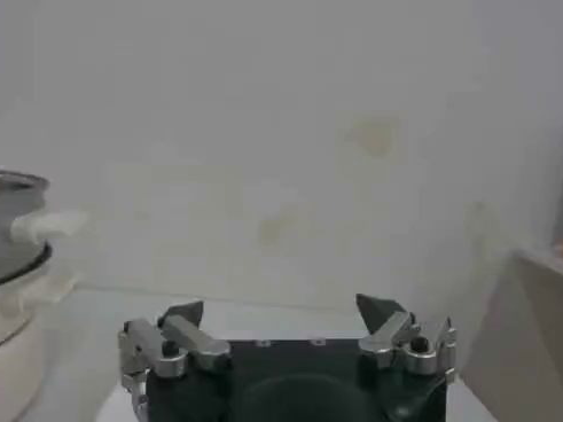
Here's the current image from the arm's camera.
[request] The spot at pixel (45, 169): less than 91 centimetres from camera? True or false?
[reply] True
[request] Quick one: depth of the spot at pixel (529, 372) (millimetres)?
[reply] From the viewpoint of this photo, the spot at pixel (529, 372) is 718 millimetres away.
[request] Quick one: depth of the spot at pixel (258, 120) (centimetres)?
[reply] The depth of the spot at pixel (258, 120) is 62.2 centimetres.
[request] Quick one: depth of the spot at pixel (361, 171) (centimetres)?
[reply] The camera is separated from the spot at pixel (361, 171) by 64.2 centimetres.
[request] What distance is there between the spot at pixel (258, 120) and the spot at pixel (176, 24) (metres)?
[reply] Straight-line distance, the spot at pixel (258, 120) to the spot at pixel (176, 24): 0.203 metres.
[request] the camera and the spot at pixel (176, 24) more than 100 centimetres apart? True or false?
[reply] False
